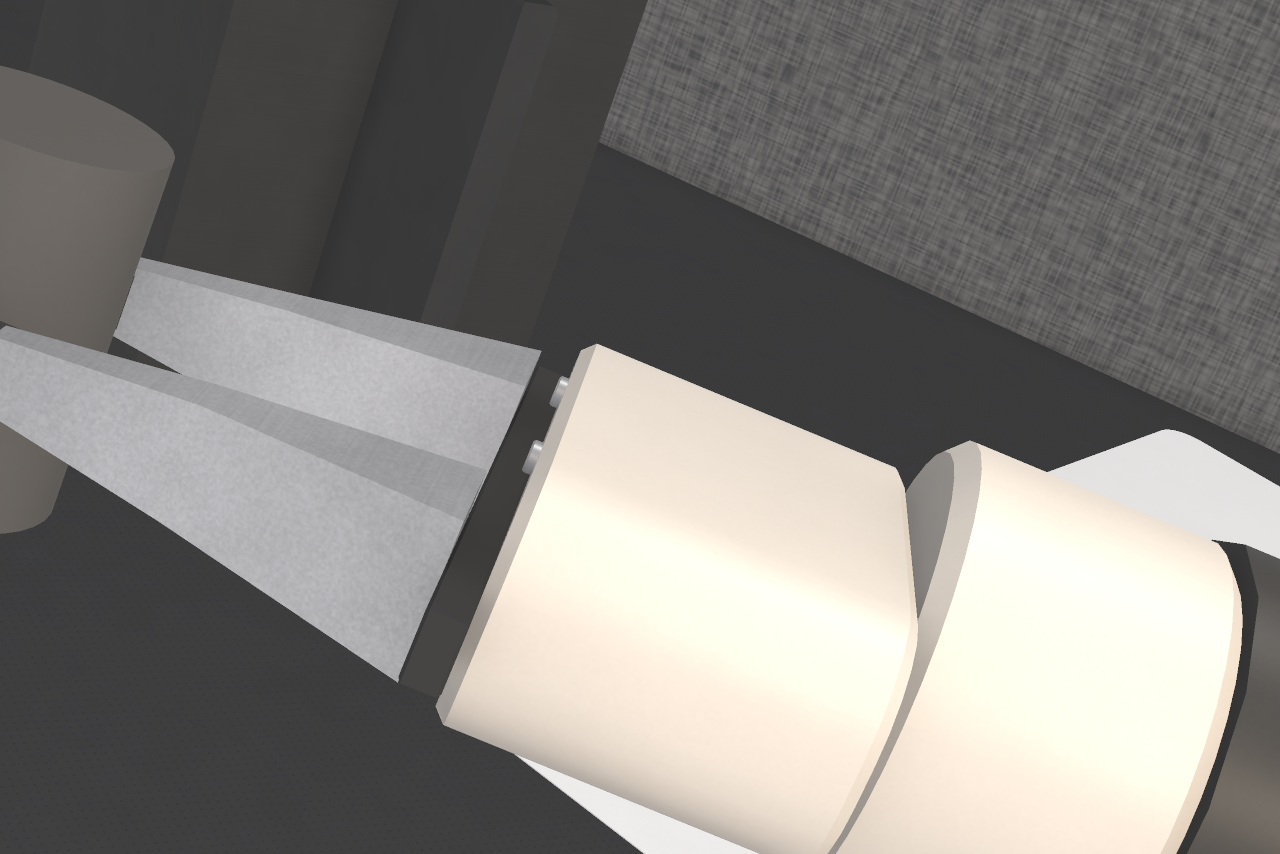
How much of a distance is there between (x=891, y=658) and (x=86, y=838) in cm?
149.6

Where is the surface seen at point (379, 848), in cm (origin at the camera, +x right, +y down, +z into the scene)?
(-20.3, 32.8, 182.5)

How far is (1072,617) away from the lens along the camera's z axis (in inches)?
12.85

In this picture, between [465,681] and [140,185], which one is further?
[140,185]

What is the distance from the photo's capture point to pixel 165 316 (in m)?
0.373

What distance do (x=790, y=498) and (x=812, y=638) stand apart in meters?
0.039

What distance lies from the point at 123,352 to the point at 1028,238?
5.324 ft

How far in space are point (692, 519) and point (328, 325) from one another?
81 mm

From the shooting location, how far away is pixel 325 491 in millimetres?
316

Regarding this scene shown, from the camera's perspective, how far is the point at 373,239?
6.978ft

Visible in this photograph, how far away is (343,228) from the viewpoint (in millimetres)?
2172

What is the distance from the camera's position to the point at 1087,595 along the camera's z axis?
32.9 cm

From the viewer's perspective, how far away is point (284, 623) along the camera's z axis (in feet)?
6.790

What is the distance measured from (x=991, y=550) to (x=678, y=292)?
9.225 ft

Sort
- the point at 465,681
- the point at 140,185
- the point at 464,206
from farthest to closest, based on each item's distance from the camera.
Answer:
1. the point at 464,206
2. the point at 140,185
3. the point at 465,681

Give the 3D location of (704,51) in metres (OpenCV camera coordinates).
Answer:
(0.096, -0.561, 3.498)

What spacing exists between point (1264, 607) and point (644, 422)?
0.309 feet

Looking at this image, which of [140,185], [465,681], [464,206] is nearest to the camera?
[465,681]

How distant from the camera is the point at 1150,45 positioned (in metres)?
3.269

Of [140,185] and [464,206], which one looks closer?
[140,185]

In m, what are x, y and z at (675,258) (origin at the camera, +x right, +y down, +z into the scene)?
(0.049, -0.234, 3.248)

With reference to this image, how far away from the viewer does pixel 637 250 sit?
3.225m
